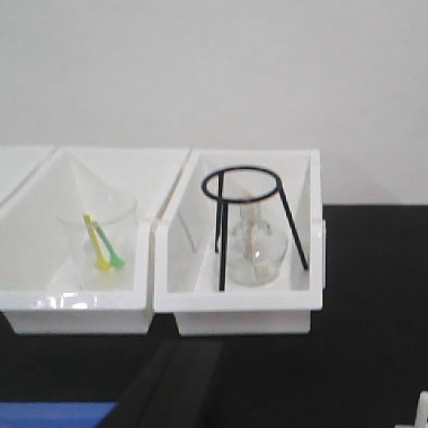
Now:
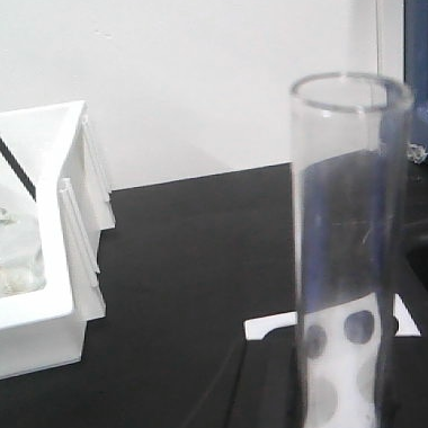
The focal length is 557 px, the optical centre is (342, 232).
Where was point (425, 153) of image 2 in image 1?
out of view
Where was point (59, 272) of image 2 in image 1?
[317, 282]
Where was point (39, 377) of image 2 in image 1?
[286, 340]
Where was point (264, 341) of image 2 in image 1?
on the gripper
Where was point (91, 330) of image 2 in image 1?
[313, 315]
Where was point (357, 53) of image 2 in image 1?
out of view
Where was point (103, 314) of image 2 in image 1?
[320, 305]
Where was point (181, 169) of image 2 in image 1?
[365, 197]
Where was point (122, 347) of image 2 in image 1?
[334, 331]
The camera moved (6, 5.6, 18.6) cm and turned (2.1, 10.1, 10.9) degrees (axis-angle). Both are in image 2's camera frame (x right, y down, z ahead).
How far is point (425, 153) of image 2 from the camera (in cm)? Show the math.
In image 1: out of view, so can't triangulate
Depth by eye ≈ 58.7 cm
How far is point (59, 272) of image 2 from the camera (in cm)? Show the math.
In image 1: (317, 282)
Lens distortion: small
With the camera's turn undone = (317, 282) rotated by (-2.1, -10.1, -10.9) degrees = (229, 317)
Disparity in x = 229 - 59 = 170 px
Pixels from centre = 229 - 342 = -113 px
Depth = (focal length · move right - pixels from centre · move ahead) / disparity = (557 · 6 - (-113) · 18.6) / 170 = (3342 - (-2101.8)) / 170 = 5443.8 / 170 = 32.0 cm
